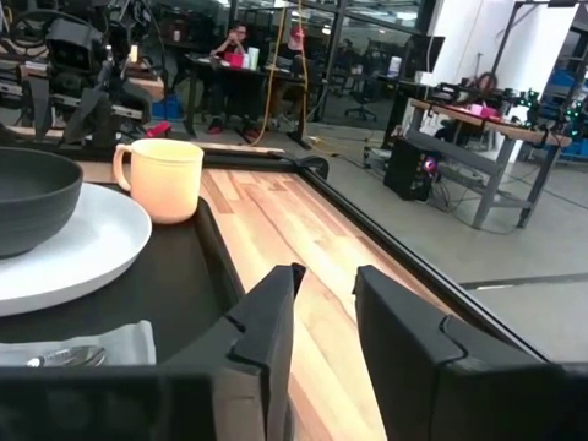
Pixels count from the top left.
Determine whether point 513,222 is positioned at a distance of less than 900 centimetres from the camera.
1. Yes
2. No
1

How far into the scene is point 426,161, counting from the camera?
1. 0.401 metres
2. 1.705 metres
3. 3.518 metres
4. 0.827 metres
3

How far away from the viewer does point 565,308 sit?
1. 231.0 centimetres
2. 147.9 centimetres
1

